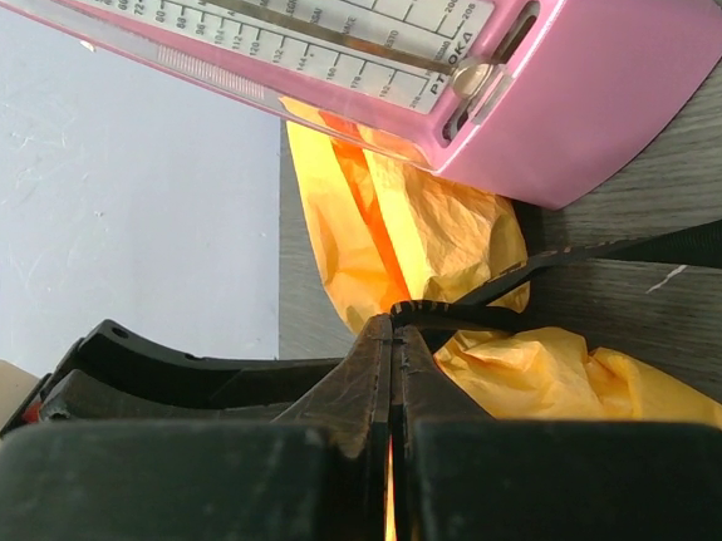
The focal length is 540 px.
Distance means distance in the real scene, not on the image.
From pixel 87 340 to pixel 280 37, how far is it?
0.14 meters

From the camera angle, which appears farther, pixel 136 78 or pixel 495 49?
pixel 136 78

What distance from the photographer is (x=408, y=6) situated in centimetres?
15.2

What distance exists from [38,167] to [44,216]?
46mm

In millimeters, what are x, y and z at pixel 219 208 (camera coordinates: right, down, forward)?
(-156, -68, 618)

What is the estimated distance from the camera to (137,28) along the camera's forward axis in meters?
0.15

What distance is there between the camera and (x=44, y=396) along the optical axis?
19.6 centimetres

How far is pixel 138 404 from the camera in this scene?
188 millimetres

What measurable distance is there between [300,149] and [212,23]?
0.12 m

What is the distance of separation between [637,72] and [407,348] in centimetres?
11.7

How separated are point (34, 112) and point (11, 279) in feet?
0.52

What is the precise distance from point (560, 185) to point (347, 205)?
0.09 metres

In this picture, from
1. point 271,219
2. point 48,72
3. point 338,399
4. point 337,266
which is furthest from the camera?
point 271,219

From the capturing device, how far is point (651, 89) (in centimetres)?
16.8

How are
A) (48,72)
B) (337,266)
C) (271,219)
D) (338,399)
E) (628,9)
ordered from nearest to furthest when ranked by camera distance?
(338,399), (628,9), (337,266), (48,72), (271,219)

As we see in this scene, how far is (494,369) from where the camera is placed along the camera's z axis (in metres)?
0.19

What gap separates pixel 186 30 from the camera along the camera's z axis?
15.2 cm

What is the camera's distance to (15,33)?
525mm

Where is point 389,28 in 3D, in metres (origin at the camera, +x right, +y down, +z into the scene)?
(0.009, -0.070, 0.157)

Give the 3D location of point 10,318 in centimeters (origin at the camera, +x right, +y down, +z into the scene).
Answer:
(-33.0, 4.5, 53.8)

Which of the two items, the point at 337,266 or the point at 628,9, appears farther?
the point at 337,266

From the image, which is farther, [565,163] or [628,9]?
[565,163]

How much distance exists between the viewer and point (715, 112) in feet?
0.55
